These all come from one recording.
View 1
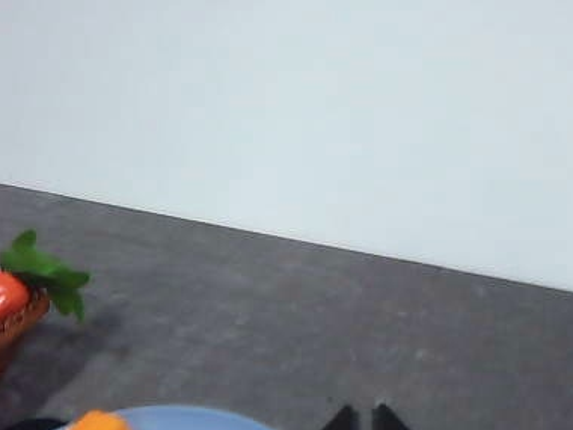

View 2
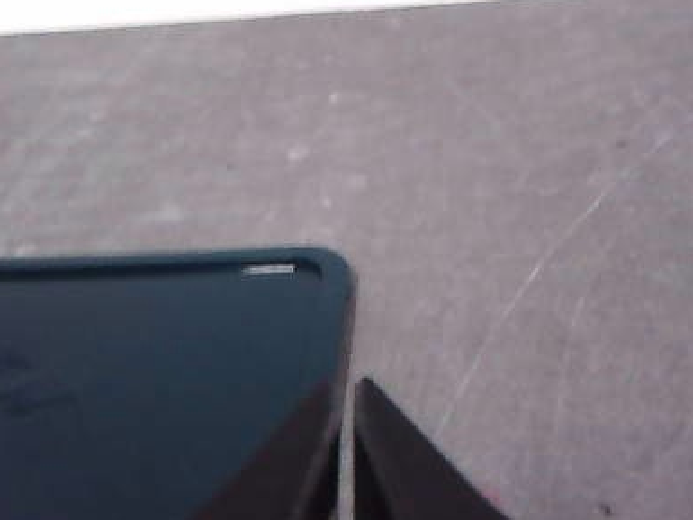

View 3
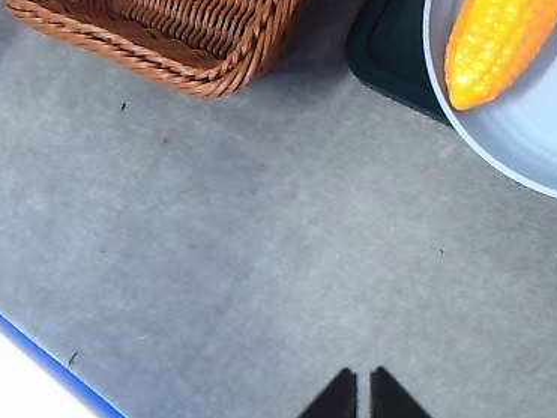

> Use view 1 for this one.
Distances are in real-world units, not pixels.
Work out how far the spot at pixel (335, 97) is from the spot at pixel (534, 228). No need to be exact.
26cm
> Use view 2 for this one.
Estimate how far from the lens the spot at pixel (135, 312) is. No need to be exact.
36cm
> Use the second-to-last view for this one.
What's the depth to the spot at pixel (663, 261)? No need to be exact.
37cm
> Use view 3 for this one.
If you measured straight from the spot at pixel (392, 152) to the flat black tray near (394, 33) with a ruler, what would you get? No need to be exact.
7cm
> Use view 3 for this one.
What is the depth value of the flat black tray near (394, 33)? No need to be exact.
37cm
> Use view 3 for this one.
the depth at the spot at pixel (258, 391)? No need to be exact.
36cm
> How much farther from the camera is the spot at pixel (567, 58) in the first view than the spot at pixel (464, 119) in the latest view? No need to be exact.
33cm
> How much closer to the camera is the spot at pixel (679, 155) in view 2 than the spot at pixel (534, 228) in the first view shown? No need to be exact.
26cm
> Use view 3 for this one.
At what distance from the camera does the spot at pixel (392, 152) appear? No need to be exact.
36cm
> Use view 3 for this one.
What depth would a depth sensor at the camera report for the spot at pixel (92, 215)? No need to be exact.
44cm
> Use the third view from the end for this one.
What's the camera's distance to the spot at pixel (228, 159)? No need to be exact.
81cm
